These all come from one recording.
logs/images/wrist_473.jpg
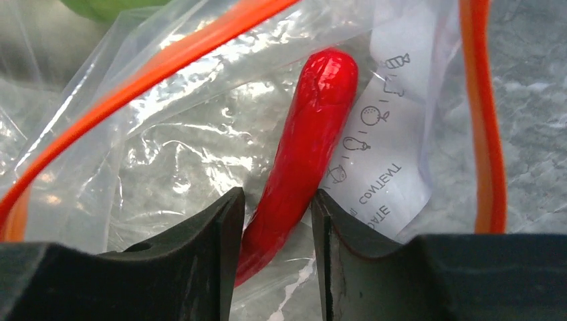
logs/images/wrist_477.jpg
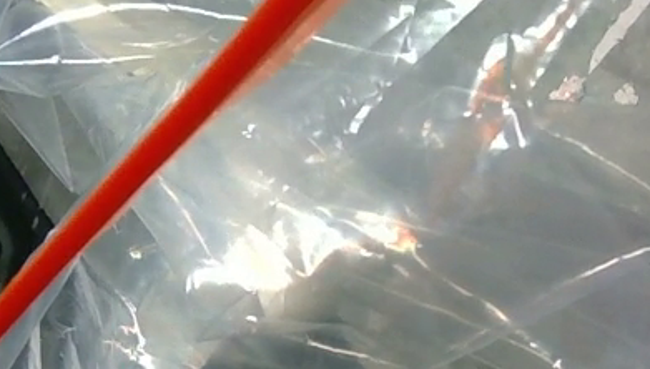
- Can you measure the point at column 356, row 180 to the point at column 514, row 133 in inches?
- Approx. 1.7 in
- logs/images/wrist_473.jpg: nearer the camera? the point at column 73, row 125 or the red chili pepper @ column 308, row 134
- The red chili pepper @ column 308, row 134
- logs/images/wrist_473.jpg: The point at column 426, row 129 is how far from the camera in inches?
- Approx. 5.4 in
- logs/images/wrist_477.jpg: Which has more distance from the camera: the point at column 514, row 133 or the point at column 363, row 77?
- The point at column 363, row 77
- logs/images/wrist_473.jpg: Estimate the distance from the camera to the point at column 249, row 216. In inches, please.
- Approx. 6.2 in
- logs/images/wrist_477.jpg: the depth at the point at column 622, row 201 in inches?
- Approx. 5.5 in
